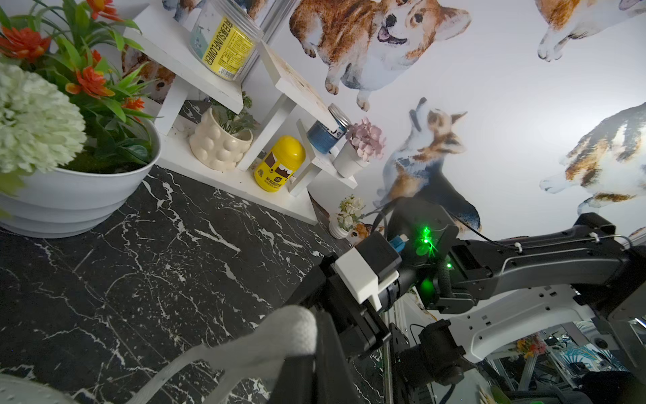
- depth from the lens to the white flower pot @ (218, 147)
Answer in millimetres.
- Estimated at 416 mm.
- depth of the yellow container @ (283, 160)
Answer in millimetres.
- Estimated at 485 mm.
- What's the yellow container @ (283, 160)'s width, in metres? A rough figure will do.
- That'd be about 0.07 m.
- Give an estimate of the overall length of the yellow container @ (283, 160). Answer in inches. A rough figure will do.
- Best guess, 5 in.
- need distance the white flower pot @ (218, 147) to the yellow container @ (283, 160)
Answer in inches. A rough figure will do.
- The distance is about 5 in.
